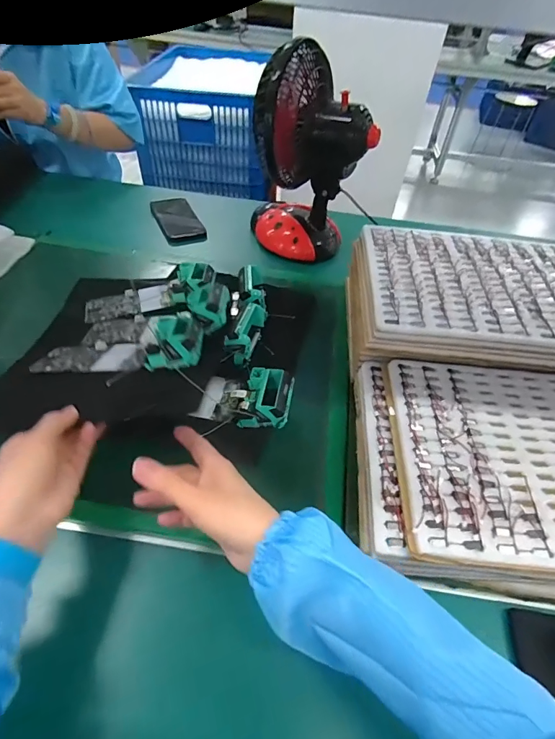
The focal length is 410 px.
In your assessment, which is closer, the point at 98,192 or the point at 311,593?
the point at 311,593

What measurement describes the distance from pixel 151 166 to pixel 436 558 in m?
1.39

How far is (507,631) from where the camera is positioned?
15.55 inches

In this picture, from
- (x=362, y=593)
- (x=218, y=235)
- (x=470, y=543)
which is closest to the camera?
(x=362, y=593)

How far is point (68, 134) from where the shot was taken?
2.803ft

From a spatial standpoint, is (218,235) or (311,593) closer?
(311,593)

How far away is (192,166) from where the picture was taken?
1344 mm

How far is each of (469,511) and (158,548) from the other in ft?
1.01

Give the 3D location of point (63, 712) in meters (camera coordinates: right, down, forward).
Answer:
(-0.174, 0.279, 0.334)

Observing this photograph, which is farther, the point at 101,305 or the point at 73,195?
the point at 73,195

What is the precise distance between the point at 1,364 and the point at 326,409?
17.01 inches

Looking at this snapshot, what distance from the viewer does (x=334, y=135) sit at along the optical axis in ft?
2.19

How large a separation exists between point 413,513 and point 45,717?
0.35 m

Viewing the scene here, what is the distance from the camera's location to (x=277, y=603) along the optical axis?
29.2cm

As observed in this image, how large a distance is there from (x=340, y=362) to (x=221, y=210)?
1.582 ft

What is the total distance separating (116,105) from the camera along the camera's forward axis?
890 mm

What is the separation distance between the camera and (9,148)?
2.832ft

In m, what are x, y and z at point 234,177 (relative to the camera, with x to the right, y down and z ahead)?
(-0.143, -0.641, 1.374)

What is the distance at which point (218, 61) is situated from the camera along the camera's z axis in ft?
4.94

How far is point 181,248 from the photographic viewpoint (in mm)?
776

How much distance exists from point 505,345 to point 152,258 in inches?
22.88

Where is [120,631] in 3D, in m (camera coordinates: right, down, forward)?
(-0.144, 0.241, 0.380)

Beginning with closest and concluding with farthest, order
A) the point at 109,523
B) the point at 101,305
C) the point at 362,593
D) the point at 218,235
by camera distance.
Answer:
the point at 362,593 < the point at 109,523 < the point at 101,305 < the point at 218,235
